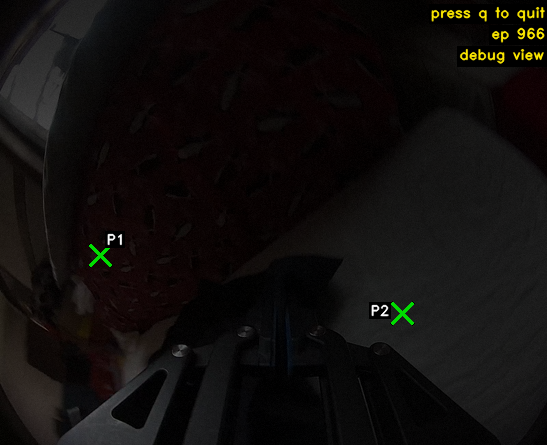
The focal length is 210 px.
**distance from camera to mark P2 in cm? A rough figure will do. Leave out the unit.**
10

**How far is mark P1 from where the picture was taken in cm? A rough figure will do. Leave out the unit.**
29

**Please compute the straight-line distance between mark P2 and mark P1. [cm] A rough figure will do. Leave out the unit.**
45

